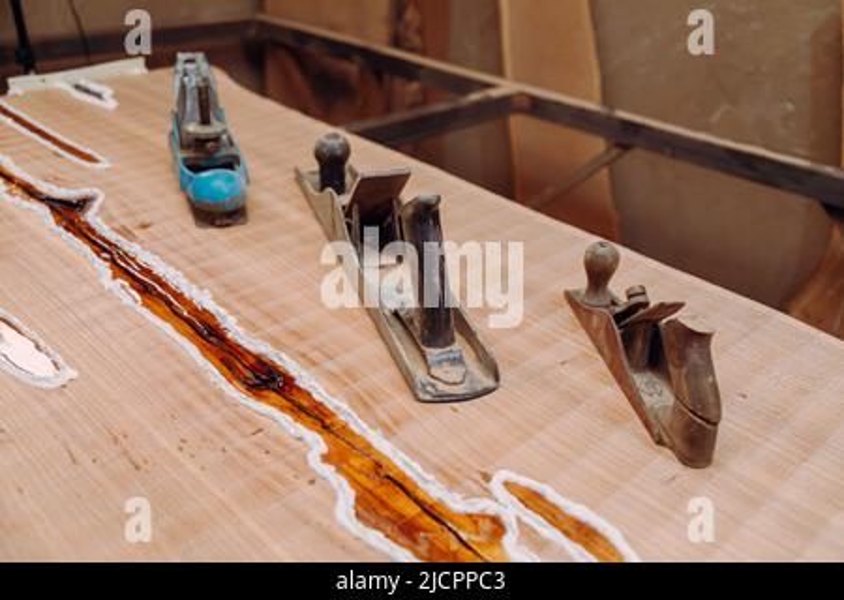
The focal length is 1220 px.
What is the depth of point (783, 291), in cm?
169.1
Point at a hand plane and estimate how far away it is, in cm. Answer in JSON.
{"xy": [411, 308], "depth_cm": 110.2}
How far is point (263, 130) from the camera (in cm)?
152.4
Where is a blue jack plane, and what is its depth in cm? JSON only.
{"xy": [205, 145], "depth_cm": 129.9}
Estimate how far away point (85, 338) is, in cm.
109.3
